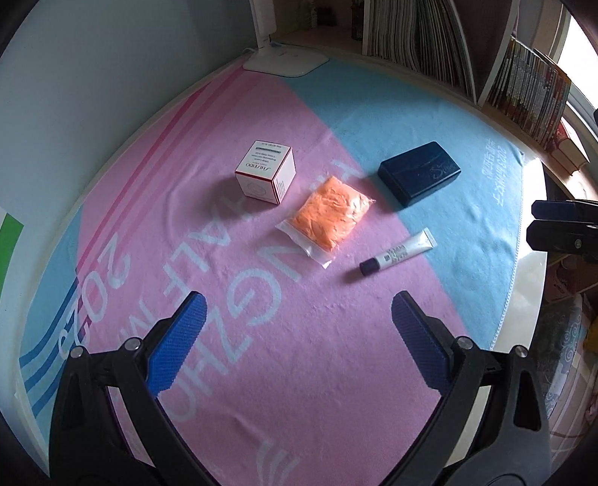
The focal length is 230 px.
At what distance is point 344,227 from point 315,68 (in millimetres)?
334

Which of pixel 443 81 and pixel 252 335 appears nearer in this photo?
pixel 252 335

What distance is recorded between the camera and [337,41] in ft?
1.32

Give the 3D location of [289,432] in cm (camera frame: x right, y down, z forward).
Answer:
(-0.8, 15.9, 14.7)

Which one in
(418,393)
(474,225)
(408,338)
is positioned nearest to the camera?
(408,338)

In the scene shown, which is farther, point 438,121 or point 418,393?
point 438,121

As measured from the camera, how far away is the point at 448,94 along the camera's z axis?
0.30 metres

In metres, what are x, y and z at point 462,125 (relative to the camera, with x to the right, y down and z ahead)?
(0.256, -0.181, 0.262)

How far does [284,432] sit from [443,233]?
0.775ft

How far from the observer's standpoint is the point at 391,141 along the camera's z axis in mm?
252

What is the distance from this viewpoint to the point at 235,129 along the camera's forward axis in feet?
0.93

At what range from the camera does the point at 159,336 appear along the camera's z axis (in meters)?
0.07

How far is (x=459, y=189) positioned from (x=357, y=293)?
0.573ft

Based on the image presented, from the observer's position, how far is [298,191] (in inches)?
9.17

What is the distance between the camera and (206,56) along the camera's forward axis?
0.35 metres

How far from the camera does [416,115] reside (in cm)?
27.0

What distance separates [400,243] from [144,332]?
0.27 meters
